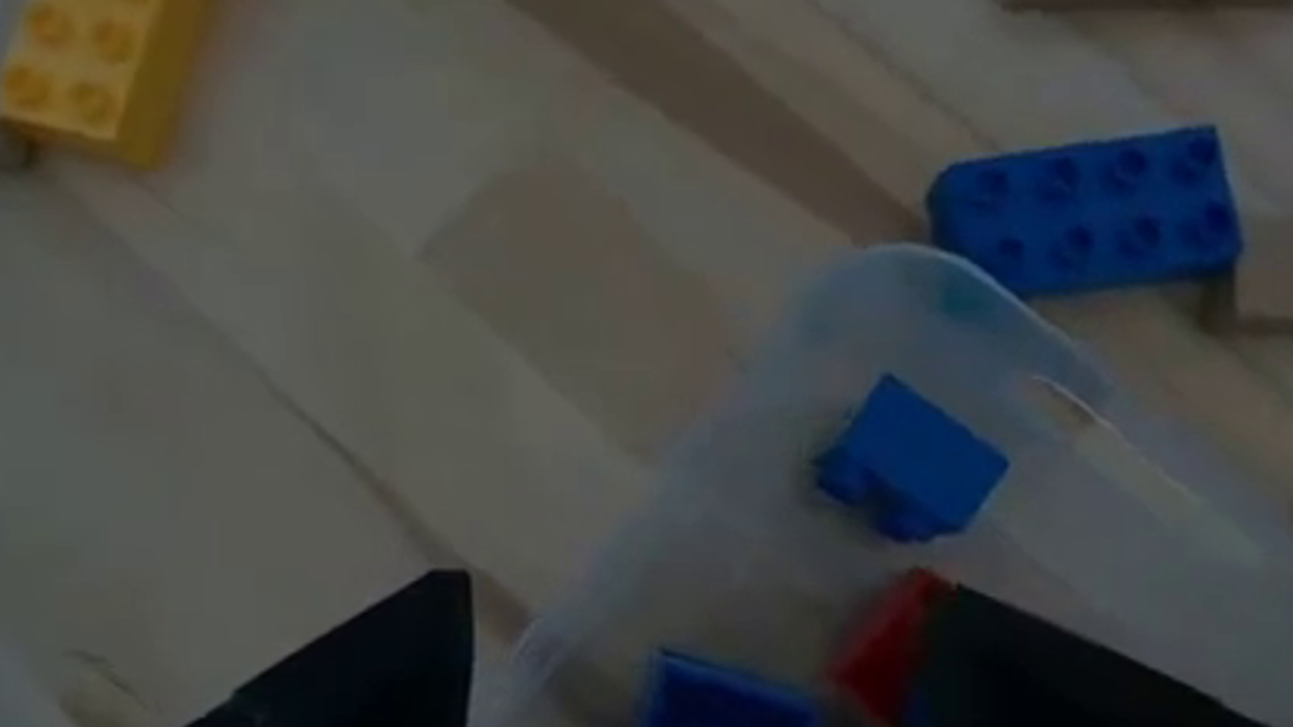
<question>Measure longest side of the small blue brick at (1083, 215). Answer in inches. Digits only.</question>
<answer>3</answer>
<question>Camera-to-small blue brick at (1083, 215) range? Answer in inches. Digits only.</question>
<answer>9</answer>
